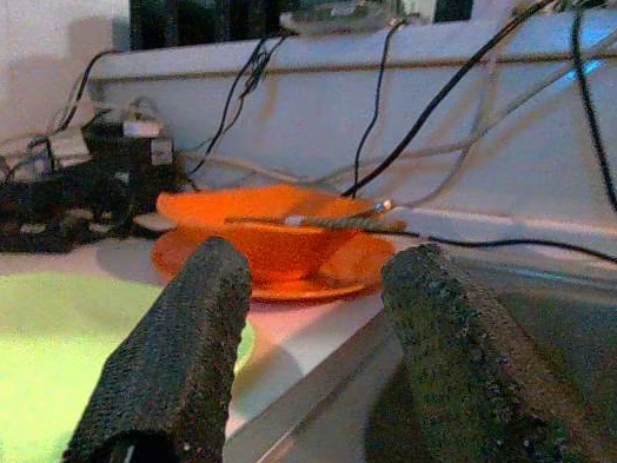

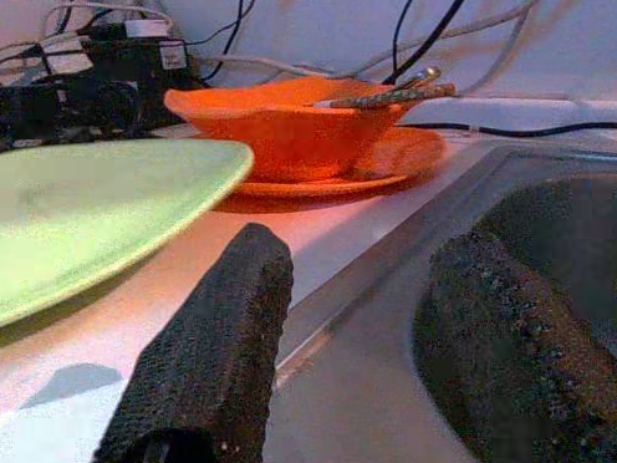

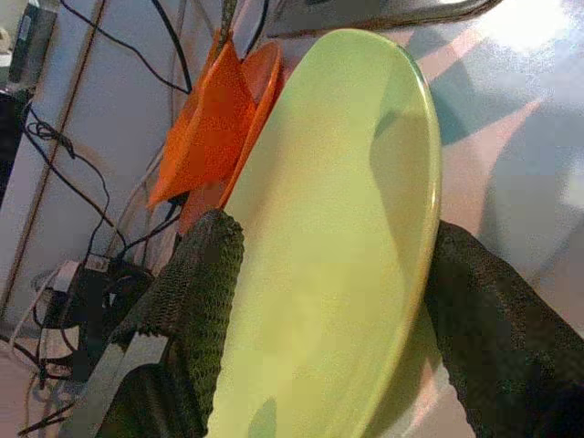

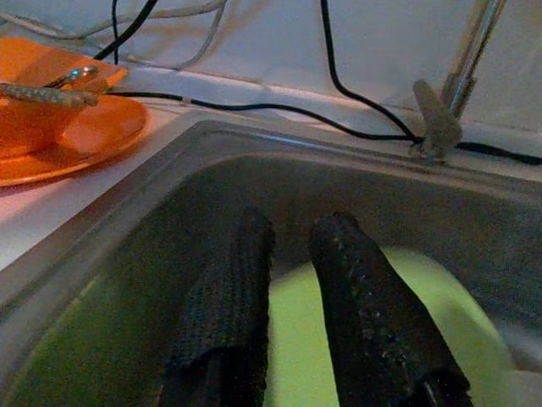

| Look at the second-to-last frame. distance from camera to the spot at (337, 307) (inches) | 5.8 |
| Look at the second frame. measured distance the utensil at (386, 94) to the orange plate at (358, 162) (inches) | 3.7 |
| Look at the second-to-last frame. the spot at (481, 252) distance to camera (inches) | 3.1 |
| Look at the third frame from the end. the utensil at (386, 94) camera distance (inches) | 11.0 |
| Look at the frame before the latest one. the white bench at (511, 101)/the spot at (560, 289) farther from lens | white bench at (511, 101) |
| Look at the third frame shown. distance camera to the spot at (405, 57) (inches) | 5.1 |
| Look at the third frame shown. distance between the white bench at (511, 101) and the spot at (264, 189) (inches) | 6.6 |
